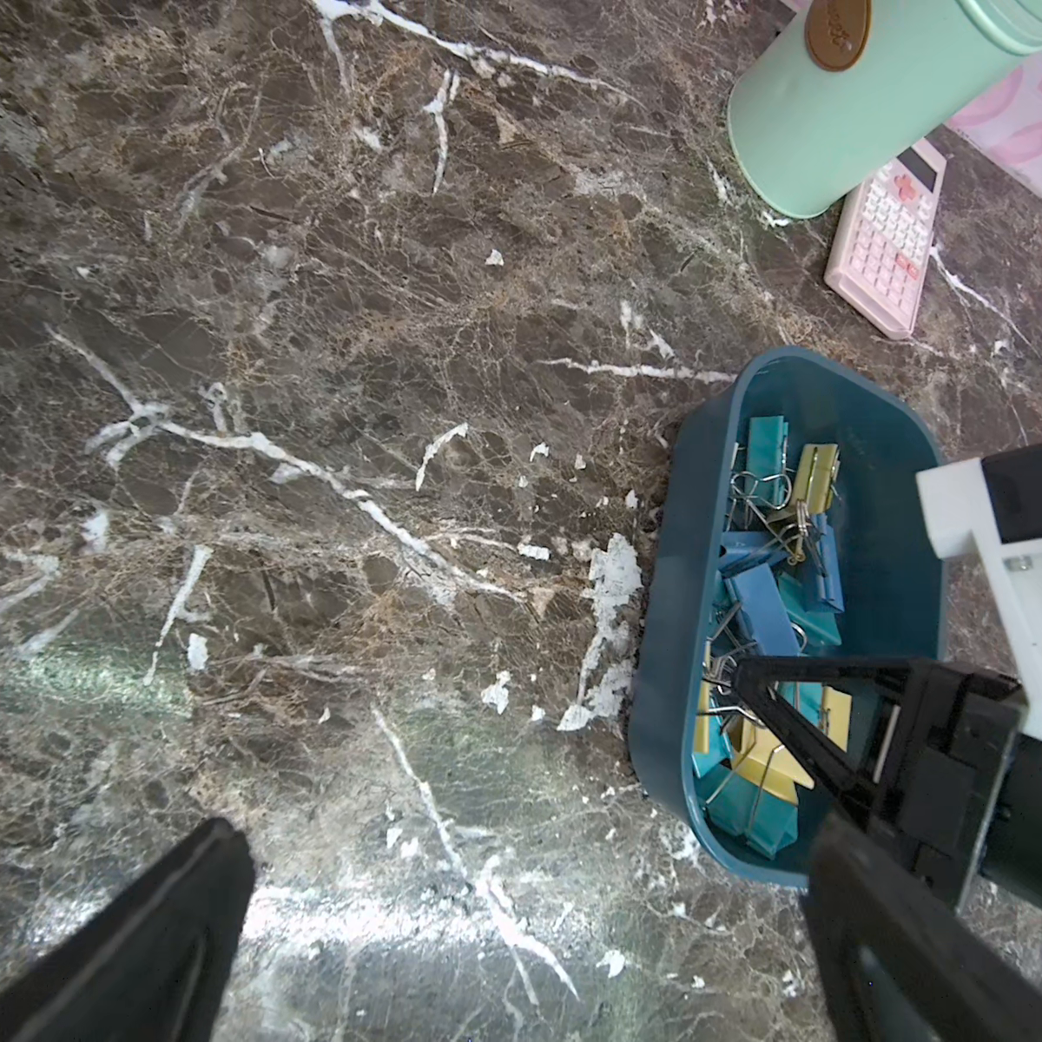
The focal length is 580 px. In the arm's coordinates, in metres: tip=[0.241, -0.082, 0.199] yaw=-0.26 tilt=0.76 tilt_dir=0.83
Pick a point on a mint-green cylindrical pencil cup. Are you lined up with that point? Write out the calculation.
Mint-green cylindrical pencil cup: pixel (869, 70)
Spot straight below the gripper: (357, 717)
Error right in the image ≈ 0.241 m
Error up in the image ≈ 0.318 m
Image right, in the arm's axes = (cos(yaw), sin(yaw)) = (cos(-0.26), sin(-0.26)) = (0.966, -0.257)
Image up, in the arm's axes = (-sin(yaw), cos(yaw)) = (0.257, 0.966)
Move = error right × image right + error up × image up = 0.241 × (0.966, -0.257) + 0.318 × (0.257, 0.966) = (0.315, 0.245) m
Target = tip + move = (0.241, -0.082) + (0.315, 0.245) = (0.556, 0.163) m
Distance to move = √(0.315² + 0.245²) = 0.399 m
Lined up (within 0.02 m)? 0.399 ≥ 0.02, so no
